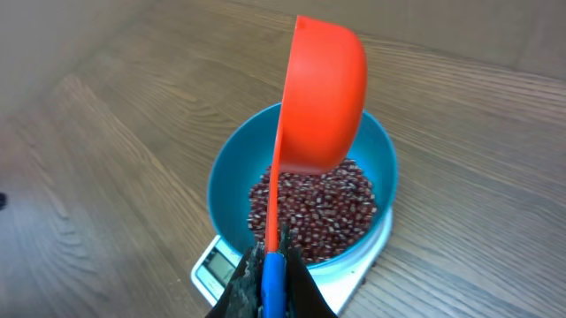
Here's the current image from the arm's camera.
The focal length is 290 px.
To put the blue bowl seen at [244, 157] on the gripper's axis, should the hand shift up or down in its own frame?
Go down.
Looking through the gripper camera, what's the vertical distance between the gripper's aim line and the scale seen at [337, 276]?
Approximately 0.143 m down.
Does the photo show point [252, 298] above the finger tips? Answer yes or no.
No.
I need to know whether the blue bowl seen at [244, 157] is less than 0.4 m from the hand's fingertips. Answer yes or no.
Yes
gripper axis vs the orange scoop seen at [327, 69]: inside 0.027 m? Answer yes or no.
No
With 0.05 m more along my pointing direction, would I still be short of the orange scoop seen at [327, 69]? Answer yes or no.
No
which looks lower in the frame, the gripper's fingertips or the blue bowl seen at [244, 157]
In the frame, the gripper's fingertips appear lower than the blue bowl seen at [244, 157].
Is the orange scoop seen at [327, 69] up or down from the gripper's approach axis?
Move the gripper up.
